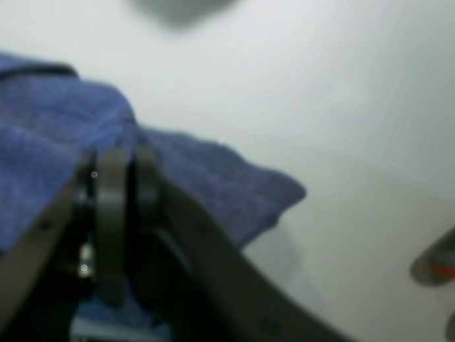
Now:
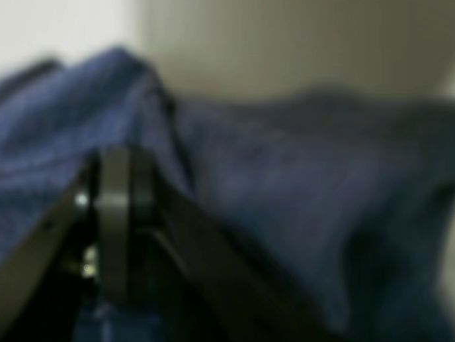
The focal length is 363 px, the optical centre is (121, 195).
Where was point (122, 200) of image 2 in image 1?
moved
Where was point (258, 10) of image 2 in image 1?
out of view
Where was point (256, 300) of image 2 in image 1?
on the gripper
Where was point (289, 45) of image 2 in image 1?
out of view
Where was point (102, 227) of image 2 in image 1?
on the gripper
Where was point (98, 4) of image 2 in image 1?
out of view
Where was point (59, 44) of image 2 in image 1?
out of view
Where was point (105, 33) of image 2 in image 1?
out of view
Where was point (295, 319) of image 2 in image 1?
on the gripper
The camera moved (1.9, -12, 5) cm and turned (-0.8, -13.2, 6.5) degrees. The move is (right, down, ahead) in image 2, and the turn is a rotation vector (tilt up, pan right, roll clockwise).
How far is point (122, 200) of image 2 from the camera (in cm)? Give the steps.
Match in image 1: it moved, so can't triangulate
Depth ≈ 8.9 cm
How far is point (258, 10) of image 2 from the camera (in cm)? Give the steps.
Match in image 1: out of view, so can't triangulate
Depth ≈ 12.5 cm
